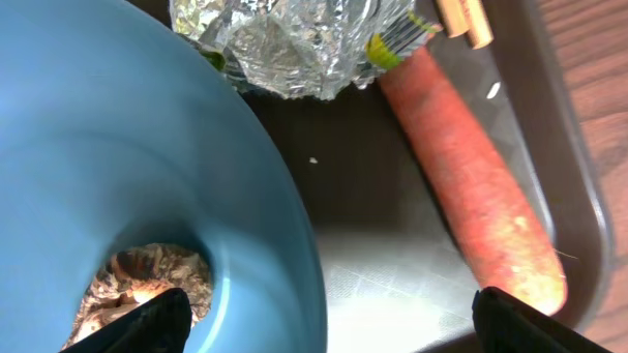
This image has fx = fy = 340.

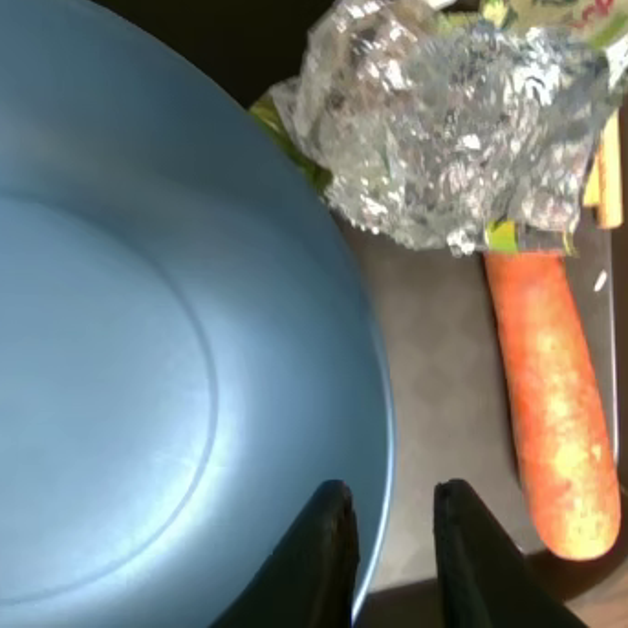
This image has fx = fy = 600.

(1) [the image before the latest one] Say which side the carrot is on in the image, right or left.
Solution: right
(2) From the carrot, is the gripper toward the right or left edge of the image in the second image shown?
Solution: left
